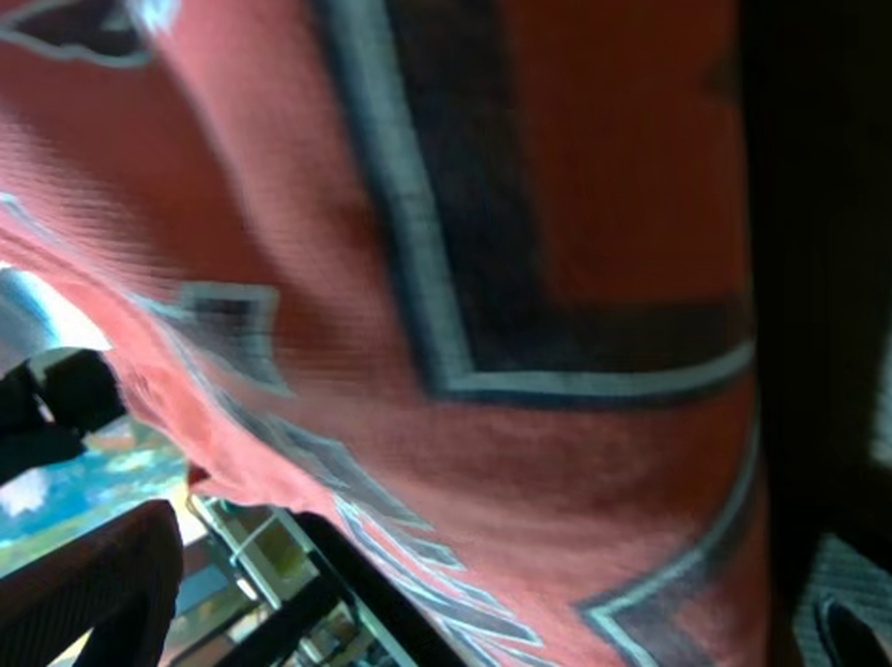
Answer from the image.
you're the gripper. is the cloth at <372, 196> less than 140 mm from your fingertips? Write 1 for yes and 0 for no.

1

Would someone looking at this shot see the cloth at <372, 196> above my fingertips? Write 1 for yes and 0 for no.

1

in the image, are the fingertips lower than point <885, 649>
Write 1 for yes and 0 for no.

0

